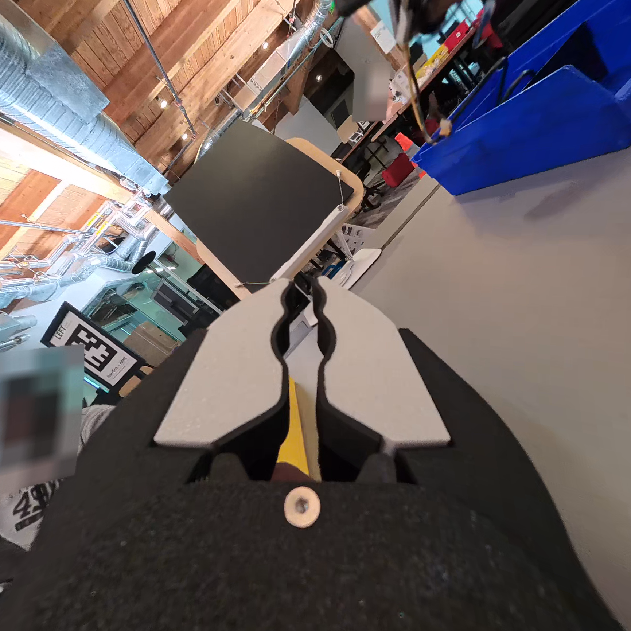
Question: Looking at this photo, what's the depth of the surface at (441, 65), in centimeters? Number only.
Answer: 230.6

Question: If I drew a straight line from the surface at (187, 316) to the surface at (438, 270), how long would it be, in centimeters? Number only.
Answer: 191.7

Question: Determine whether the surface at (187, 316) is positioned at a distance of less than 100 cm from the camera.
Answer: No

